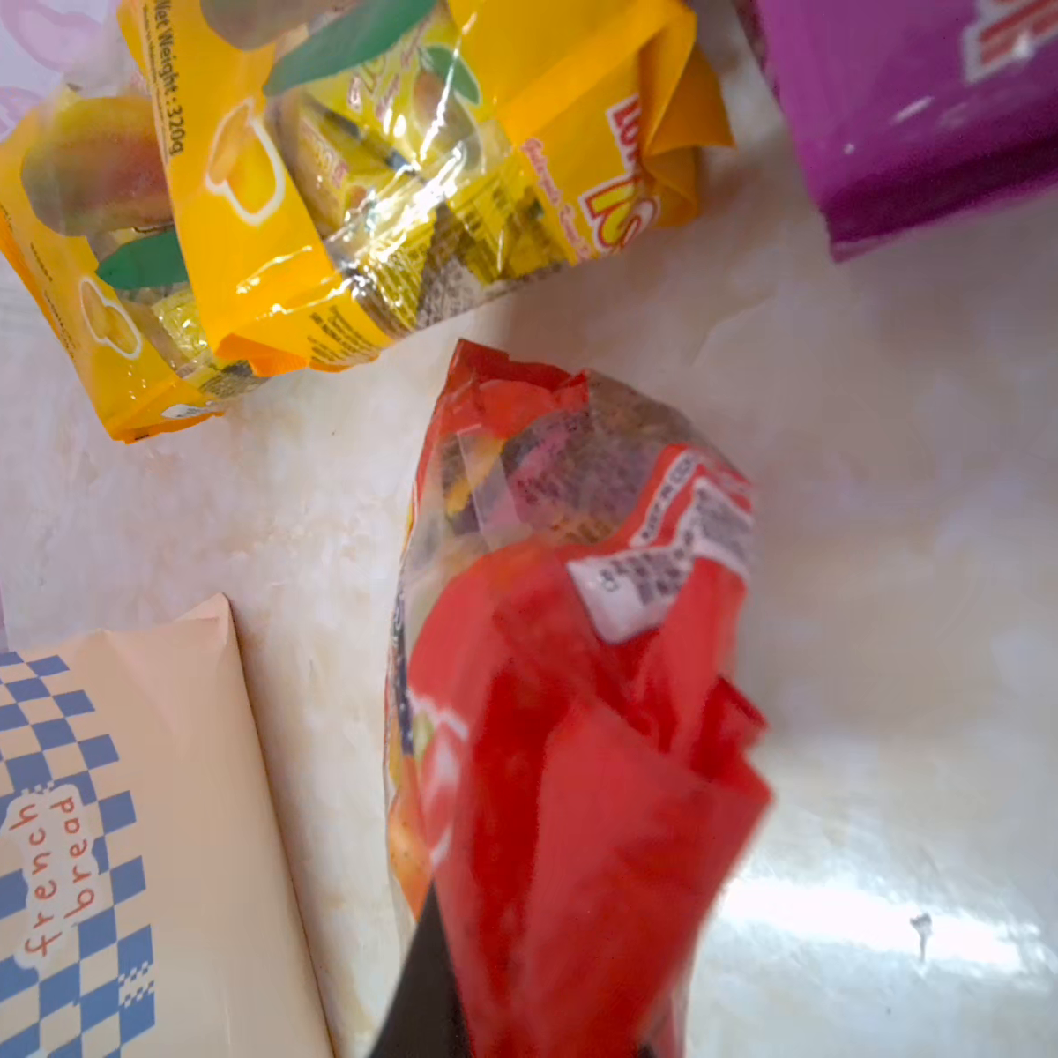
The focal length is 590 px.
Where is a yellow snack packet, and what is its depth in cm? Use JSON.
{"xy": [426, 152], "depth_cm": 12.9}
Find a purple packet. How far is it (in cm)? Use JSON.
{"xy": [949, 104], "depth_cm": 8.3}
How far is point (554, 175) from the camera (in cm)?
12.9
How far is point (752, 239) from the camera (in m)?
0.158
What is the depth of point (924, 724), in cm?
14.3
